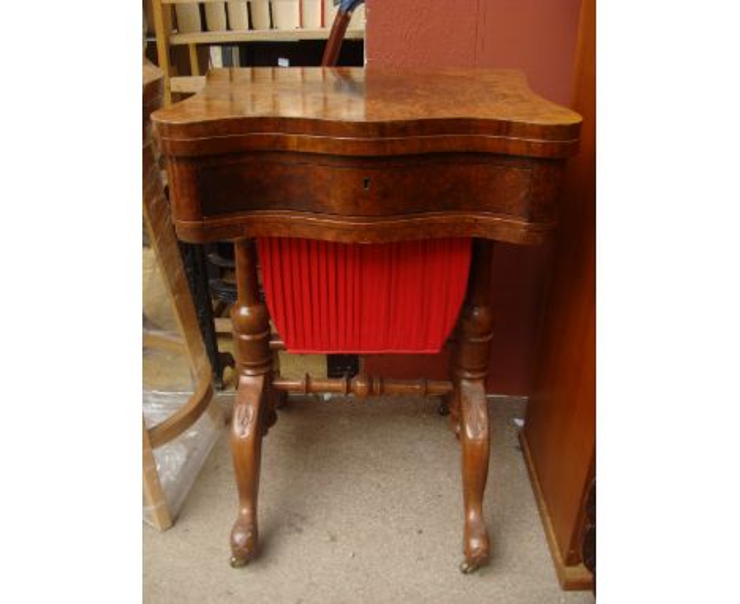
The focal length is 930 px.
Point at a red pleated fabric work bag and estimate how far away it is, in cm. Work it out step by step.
Location: (364, 293)
Opposite edges: (266, 293), (464, 293)
Size in the image = 464 - 266 = 198 px
Actual size: about 30.5 cm
Distance = focal length * actual size / size in the image = 930 * 30.5 / 198 = 143.3 cm
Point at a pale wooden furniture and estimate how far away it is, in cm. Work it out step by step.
Location: (181, 313)
Opposite edges: (155, 67), (171, 522)
Size in the image = sqrt((171 - 155)^2 + (522 - 67)^2) = 455 px
Actual size: about 77.8 cm
Distance = focal length * actual size / size in the image = 930 * 77.8 / 455 = 159.0 cm
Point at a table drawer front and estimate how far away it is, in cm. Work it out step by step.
Location: (364, 185)
Opposite edges: (196, 185), (528, 185)
Size in the image = 528 - 196 = 332 px
Actual size: about 45.3 cm
Distance = focal length * actual size / size in the image = 930 * 45.3 / 332 = 126.9 cm
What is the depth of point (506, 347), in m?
1.852
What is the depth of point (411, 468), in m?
1.735
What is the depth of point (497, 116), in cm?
124.8
